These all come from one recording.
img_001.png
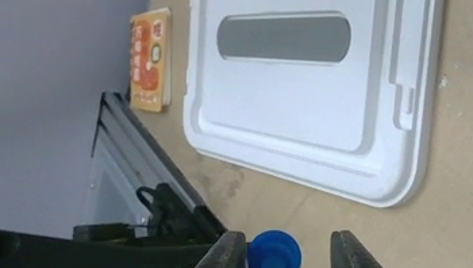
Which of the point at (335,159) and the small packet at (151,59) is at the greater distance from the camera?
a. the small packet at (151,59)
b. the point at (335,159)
a.
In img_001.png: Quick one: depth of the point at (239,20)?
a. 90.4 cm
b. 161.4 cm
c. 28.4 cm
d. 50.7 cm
d.
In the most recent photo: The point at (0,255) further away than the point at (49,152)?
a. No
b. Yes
a.
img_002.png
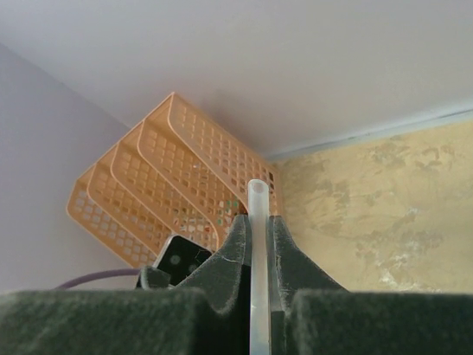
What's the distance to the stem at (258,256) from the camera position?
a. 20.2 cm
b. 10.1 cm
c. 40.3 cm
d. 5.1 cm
b.
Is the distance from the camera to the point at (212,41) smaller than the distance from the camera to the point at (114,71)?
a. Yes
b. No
a.
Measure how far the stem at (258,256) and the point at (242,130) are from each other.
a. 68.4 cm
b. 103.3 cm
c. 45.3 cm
a.
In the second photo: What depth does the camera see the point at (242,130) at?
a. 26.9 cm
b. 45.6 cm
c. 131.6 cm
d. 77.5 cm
d.
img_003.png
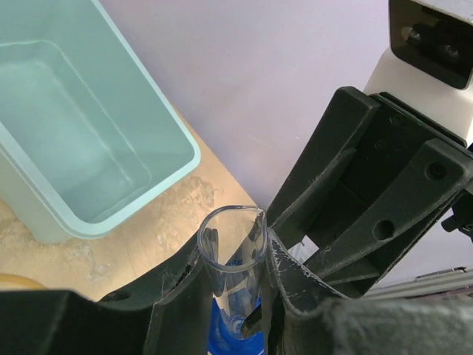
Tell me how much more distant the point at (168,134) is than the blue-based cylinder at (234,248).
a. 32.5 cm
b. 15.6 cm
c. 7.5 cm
a.
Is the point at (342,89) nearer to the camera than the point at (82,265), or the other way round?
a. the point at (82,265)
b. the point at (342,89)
b.
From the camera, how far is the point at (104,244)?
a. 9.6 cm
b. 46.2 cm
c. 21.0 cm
b.
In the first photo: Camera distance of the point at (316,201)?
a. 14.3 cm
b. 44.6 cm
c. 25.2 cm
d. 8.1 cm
b.
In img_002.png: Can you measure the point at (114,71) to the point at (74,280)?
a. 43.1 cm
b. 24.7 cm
a.
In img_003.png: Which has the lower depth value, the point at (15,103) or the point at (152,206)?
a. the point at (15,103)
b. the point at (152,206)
a.
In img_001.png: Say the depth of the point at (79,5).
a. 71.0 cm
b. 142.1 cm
a.
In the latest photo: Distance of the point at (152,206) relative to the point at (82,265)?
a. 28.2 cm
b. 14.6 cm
b.
